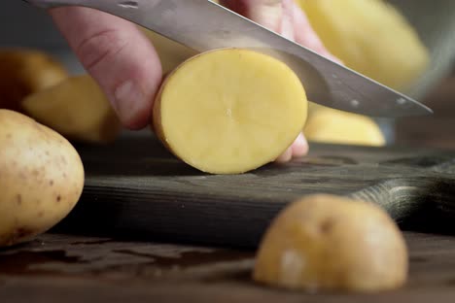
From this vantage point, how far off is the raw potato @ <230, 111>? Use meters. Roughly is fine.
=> about 0.59 m
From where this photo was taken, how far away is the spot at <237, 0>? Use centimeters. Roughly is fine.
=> about 62 cm
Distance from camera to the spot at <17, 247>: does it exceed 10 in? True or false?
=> true
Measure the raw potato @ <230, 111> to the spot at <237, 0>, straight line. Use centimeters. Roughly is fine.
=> about 6 cm
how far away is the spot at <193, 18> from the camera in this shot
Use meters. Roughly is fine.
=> about 0.59 m
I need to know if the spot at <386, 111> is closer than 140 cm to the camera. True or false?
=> true
